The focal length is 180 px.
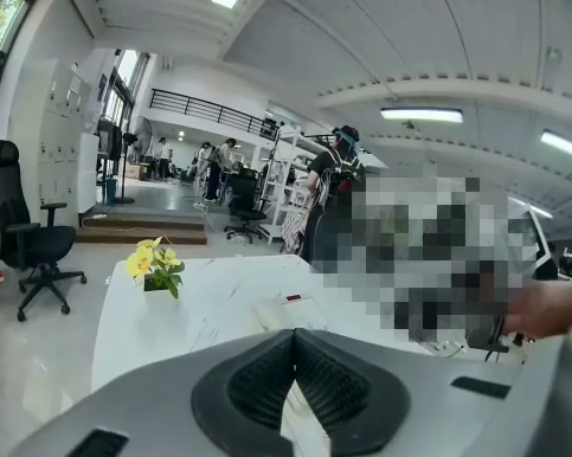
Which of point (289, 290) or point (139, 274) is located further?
point (289, 290)

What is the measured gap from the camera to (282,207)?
9.840 ft

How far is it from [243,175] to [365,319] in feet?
10.067

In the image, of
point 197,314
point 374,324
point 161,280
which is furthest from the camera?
point 374,324

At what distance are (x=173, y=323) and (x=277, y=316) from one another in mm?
221

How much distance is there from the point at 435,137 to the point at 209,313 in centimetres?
463.7

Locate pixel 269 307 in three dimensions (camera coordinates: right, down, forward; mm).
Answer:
(-34, 154, 329)

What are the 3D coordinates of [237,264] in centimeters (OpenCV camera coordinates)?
(-17.5, 12.8, 61.9)

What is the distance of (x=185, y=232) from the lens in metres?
2.396

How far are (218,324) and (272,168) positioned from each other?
3.287 meters

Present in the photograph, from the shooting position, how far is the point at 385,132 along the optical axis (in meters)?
3.680

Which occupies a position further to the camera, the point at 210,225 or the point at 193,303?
the point at 210,225

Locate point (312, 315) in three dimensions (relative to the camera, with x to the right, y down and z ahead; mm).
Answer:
(57, 194, 366)

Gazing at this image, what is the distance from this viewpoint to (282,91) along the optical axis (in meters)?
3.051

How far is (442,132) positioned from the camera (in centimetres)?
253.5

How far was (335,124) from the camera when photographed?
3903 millimetres

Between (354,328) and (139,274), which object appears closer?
(139,274)

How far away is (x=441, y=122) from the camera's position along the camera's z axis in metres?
2.276

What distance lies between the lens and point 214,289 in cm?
45.5

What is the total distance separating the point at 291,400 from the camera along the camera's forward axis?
20.3cm

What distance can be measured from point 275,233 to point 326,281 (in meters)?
2.545

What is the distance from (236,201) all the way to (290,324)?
2.866 metres

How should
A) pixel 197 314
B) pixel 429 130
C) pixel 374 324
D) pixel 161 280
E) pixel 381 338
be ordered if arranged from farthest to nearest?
pixel 429 130, pixel 374 324, pixel 381 338, pixel 197 314, pixel 161 280
